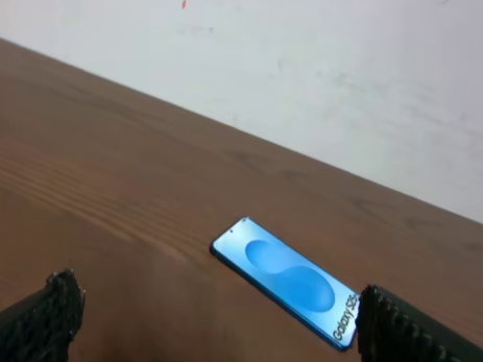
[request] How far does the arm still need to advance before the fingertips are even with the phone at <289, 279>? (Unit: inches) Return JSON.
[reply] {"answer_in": 7.5}
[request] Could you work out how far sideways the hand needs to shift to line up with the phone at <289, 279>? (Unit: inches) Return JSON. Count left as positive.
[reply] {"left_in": -2.8}
